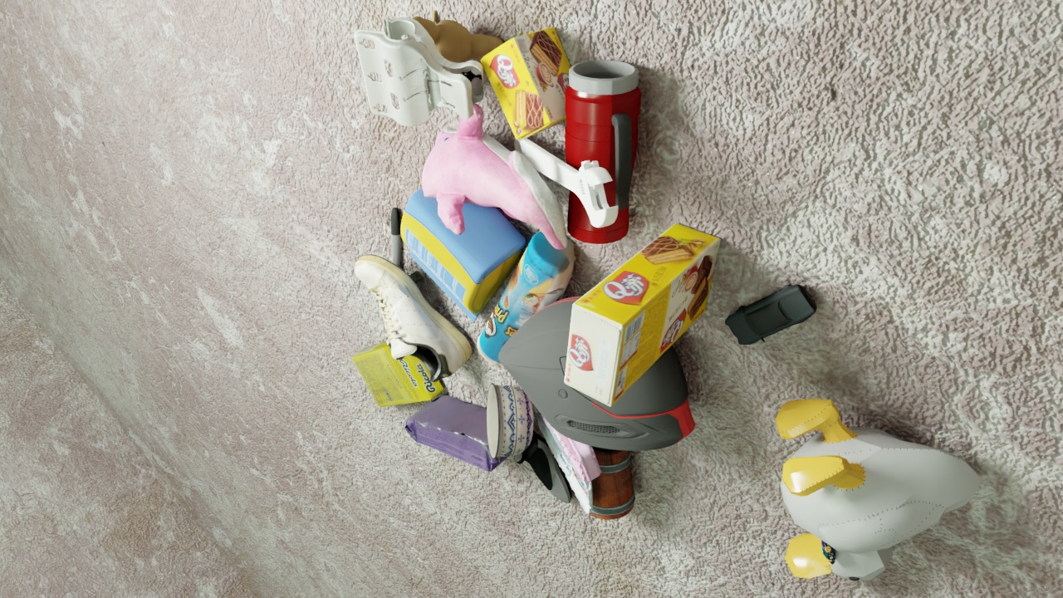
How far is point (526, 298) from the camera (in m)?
1.040
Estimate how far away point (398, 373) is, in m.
1.365
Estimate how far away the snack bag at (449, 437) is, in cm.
128.8
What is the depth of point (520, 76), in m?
0.872
